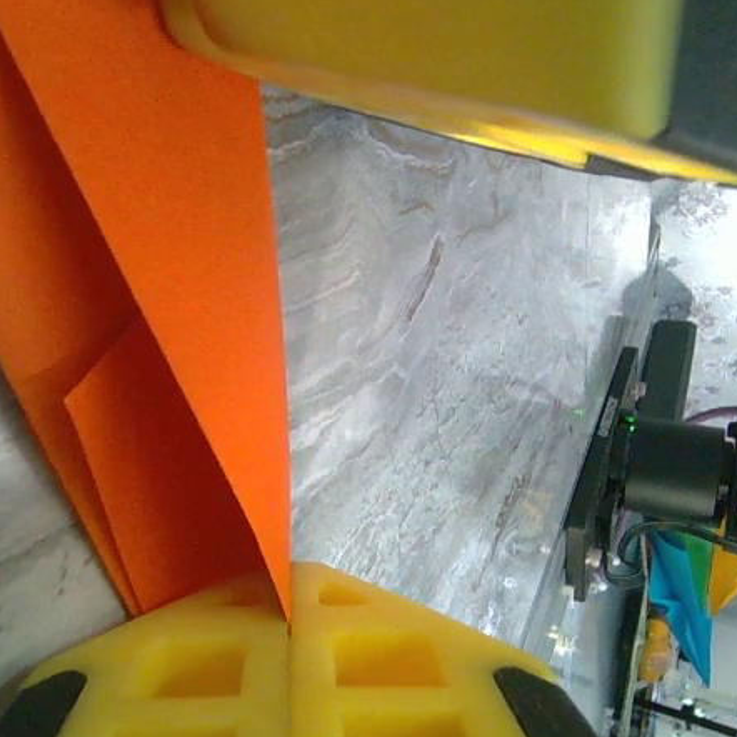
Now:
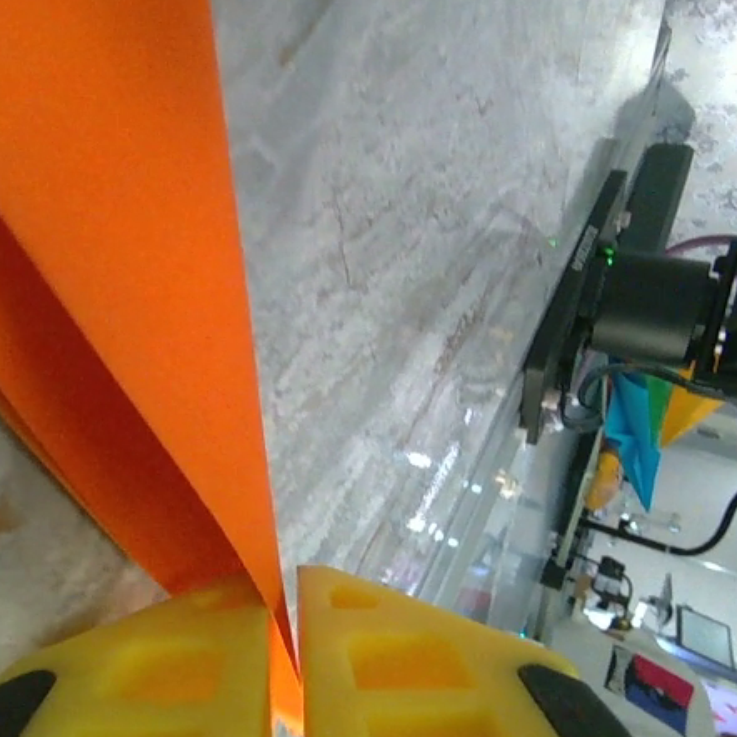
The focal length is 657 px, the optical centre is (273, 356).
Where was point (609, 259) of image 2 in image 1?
[631, 426]
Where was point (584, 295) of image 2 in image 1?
[612, 459]
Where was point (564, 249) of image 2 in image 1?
[590, 418]
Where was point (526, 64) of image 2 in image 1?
[547, 282]
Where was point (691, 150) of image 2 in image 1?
[694, 326]
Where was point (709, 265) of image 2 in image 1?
[723, 431]
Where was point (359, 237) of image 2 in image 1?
[447, 421]
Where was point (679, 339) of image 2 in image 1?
[706, 498]
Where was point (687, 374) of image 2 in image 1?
[720, 531]
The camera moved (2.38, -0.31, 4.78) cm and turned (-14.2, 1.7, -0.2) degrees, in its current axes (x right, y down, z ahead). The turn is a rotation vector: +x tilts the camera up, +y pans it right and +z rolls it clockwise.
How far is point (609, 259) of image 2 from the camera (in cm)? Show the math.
Match in image 1: (631, 426)
Lens distortion: small
Without the rotation = (631, 426) rotated by (14.2, -1.7, 0.2) degrees = (608, 264)
Parallax in y = 264 − 259 = 5 px, too small to triangulate
Estimated depth ≈ 36.7 cm
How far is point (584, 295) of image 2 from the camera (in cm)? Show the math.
Match in image 1: (612, 459)
Lens distortion: small
Without the rotation = (612, 459) rotated by (14.2, -1.7, 0.2) degrees = (585, 296)
Parallax in x = 585 − 584 = 1 px, too small to triangulate
Estimated depth ≈ 36.1 cm
